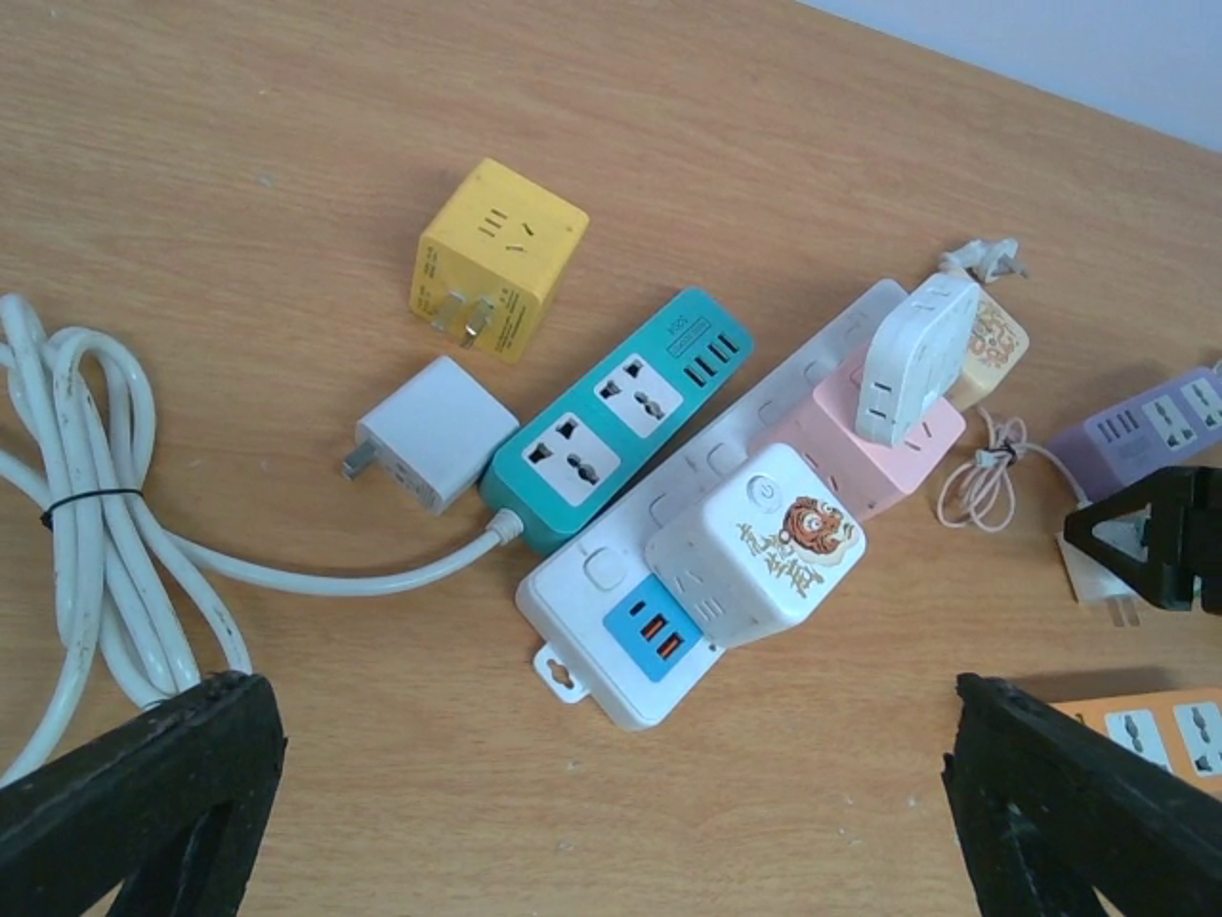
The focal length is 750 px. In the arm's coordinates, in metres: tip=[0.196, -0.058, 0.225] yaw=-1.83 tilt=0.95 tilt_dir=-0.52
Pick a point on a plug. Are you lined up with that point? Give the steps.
Plug: pixel (434, 434)
Going straight down, the gripper lands at: (414, 781)
Error right in the picture ~ -0.010 m (measured parallel to the ground, though from here the point appears right of the landing spot)
Error up in the picture ~ 0.133 m
Picture right, in the arm's axes = (cos(yaw), sin(yaw)) = (cos(-1.83), sin(-1.83)) = (-0.256, -0.967)
Picture up, in the arm's axes = (-sin(yaw), cos(yaw)) = (0.967, -0.256)
Move = error right * picture right + error up * picture up = -0.010 * (-0.256, -0.967) + 0.133 * (0.967, -0.256) = (0.131, -0.024) m
New position = tip + move = (0.196, -0.058) + (0.131, -0.024) = (0.327, -0.082) m
Distance to move = sqrt(0.131**2 + (-0.024)**2) = 0.133 m
Lined up (within 0.02 m)? 0.133 >= 0.02, so no
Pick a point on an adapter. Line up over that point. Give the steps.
Adapter: pixel (499, 247)
Going straight down, the gripper lands at: (414, 781)
Error right in the picture ~ 0.004 m
Error up in the picture ~ 0.212 m
Picture right, in the arm's axes = (cos(yaw), sin(yaw)) = (cos(-1.83), sin(-1.83)) = (-0.256, -0.967)
Picture up, in the arm's axes = (-sin(yaw), cos(yaw)) = (0.967, -0.256)
Move = error right * picture right + error up * picture up = 0.004 * (-0.256, -0.967) + 0.212 * (0.967, -0.256) = (0.204, -0.058) m
New position = tip + move = (0.196, -0.058) + (0.204, -0.058) = (0.400, -0.116) m
Distance to move = sqrt(0.204**2 + (-0.058)**2) = 0.212 m
Lined up before moving (within 0.02 m)? 0.212 >= 0.02, so no
